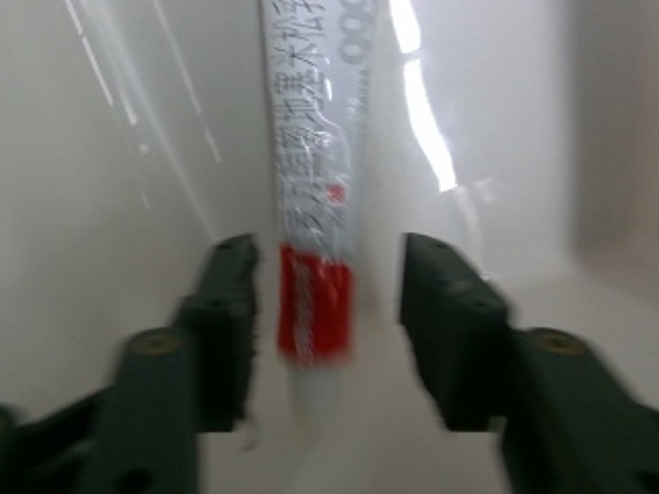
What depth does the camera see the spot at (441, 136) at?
5.5 inches
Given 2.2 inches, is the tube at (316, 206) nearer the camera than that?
no
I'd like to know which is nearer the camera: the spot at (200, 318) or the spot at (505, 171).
the spot at (200, 318)
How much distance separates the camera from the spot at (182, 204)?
5.6 inches
